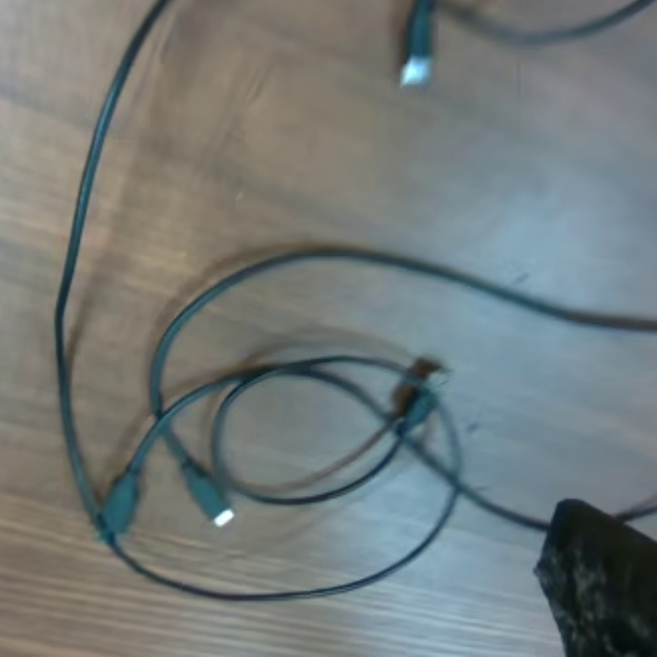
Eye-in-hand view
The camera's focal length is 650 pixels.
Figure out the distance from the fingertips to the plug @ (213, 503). 228 mm
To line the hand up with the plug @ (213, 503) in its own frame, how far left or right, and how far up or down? left by 16 mm / down by 155 mm
